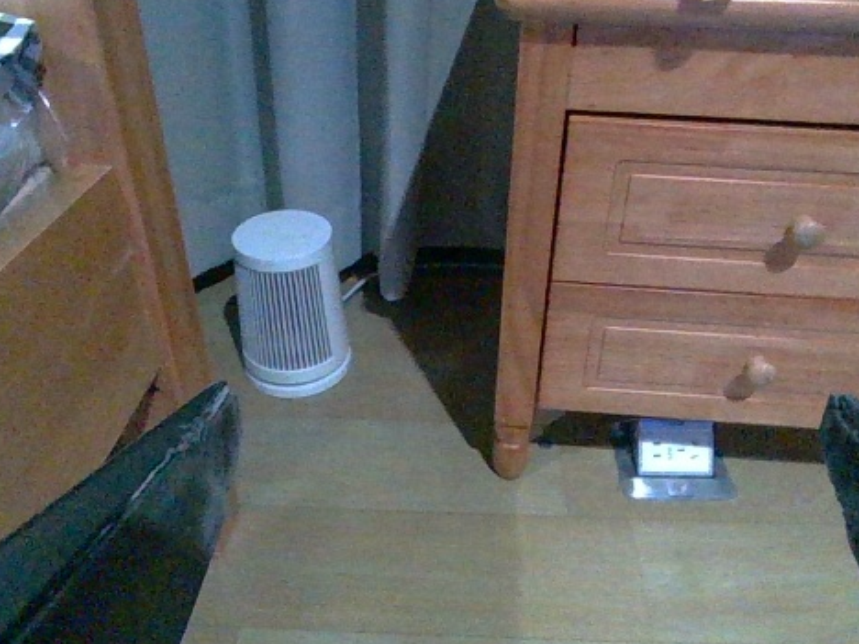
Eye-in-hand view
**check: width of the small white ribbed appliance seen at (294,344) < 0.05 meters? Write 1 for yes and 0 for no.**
0

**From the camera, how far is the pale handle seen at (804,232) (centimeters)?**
approximately 56.6 centimeters

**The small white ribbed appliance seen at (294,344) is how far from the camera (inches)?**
approximately 33.7 inches

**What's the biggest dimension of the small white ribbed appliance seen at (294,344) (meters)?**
approximately 0.225 meters

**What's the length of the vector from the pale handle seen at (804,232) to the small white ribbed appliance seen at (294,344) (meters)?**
approximately 0.558 meters

